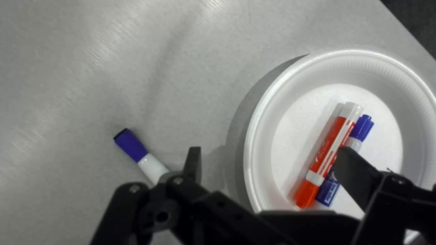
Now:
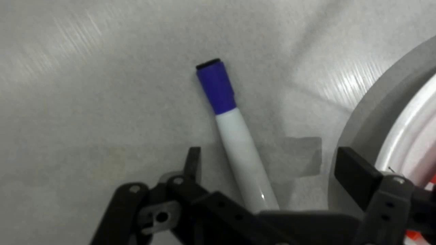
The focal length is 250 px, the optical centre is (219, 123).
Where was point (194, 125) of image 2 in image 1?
[129, 174]
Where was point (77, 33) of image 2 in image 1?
[30, 146]
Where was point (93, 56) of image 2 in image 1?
[45, 156]
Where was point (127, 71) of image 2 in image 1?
[71, 157]
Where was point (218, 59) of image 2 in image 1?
[125, 128]
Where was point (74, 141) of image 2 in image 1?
[51, 216]
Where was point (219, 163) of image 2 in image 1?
hidden
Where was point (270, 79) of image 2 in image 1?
[165, 127]
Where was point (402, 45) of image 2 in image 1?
[235, 78]
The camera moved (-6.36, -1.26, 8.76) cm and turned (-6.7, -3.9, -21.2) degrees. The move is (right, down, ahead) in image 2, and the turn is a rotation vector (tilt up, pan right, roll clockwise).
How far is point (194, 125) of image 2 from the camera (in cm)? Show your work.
Same point in image 1: (129, 174)
Lens distortion: small
Without the rotation = (129, 174) rotated by (6.7, 3.9, 21.2) degrees = (142, 112)
Disparity in x = 142 - 194 = -52 px
Pixels from centre = 142 - 219 = -77 px
Depth = (focal length · move right - pixels from centre · move ahead) / disparity = (250 · (-6.36) - (-77) · 8.76) / (-52) = (-1590 - (-674.52)) / (-52) = -915.48 / (-52) = 17.6 cm
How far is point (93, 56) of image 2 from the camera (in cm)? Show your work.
Same point in image 1: (45, 156)
Lens distortion: small
Without the rotation = (45, 156) rotated by (6.7, 3.9, 21.2) degrees = (73, 67)
Disparity in x = 73 - 93 = -20 px
Pixels from centre = 73 - 219 = -146 px
Depth = (focal length · move right - pixels from centre · move ahead) / disparity = (250 · (-6.36) - (-146) · 8.76) / (-20) = (-1590 - (-1278.96)) / (-20) = -311.04 / (-20) = 15.6 cm
